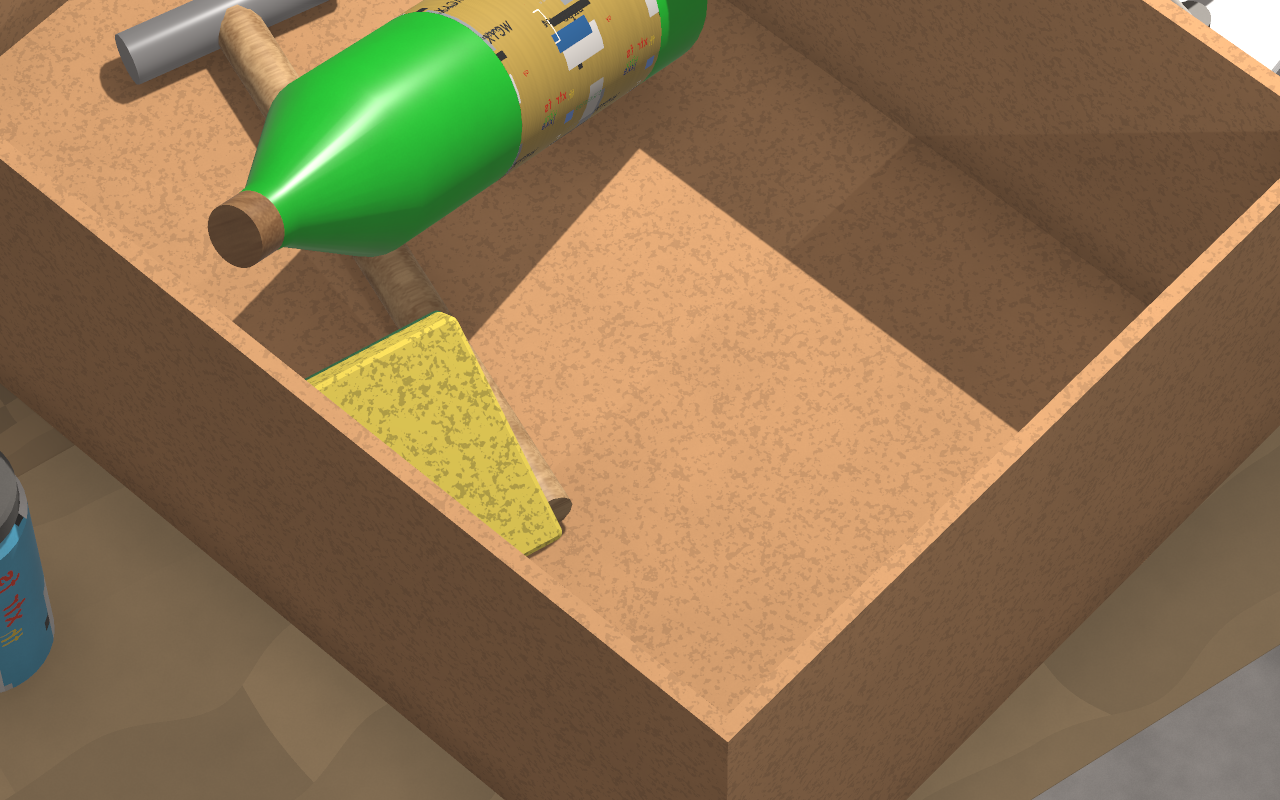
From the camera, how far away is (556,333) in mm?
2297

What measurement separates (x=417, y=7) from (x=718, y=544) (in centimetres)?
28.1

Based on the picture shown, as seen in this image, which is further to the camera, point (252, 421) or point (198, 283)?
point (198, 283)

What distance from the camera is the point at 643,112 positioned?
236.4 cm

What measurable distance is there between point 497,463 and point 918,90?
0.986 feet

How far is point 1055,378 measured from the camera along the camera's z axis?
228.1 cm

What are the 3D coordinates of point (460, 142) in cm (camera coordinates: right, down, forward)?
(-8.0, -11.5, 218.6)

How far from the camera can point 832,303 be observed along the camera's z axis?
7.561ft

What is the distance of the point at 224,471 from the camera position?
2148 mm

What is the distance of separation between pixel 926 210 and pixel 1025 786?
12.17 inches

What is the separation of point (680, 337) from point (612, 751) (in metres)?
0.316

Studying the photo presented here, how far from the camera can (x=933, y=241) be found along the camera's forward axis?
232.3 cm

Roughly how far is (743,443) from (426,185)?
206 millimetres

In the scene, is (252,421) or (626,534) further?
(626,534)

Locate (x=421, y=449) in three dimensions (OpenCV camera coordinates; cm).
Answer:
(-9.7, 2.2, 216.7)

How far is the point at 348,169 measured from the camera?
214.9 cm

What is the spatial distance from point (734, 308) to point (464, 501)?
19.9cm

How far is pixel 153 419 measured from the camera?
7.116ft

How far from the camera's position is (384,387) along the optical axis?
7.090 feet

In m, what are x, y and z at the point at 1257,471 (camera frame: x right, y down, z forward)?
(0.285, 0.033, 2.257)

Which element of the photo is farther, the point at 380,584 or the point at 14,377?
the point at 14,377
